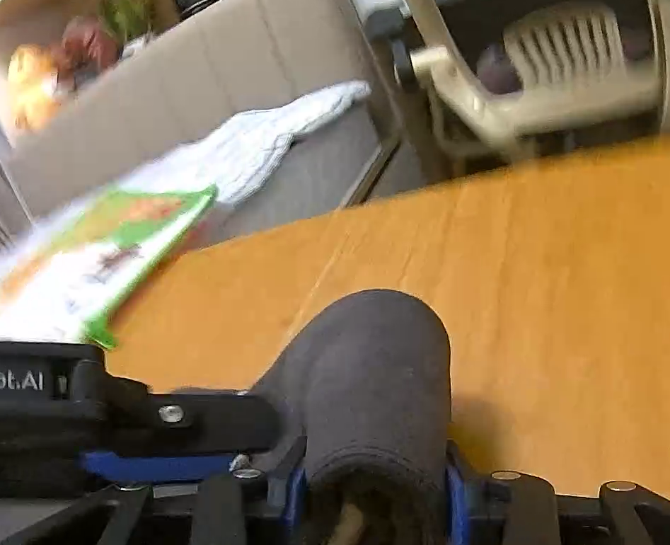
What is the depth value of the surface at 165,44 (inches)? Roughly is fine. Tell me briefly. The surface at 165,44 sits about 52 inches away.
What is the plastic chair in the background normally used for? Sitting on
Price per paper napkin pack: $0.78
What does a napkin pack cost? A napkin pack costs $0.78.
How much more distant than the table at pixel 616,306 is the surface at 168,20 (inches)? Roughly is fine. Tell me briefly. Roughly 63 inches farther from the camera.
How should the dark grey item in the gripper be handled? Grip it gently but securely
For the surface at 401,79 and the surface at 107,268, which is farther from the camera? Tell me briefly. The surface at 401,79 is deeper.
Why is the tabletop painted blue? The tabletop isn't blue; it's an orange-brown wood colour.
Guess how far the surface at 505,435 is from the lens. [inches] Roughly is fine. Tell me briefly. The surface at 505,435 sits about 7 inches away.
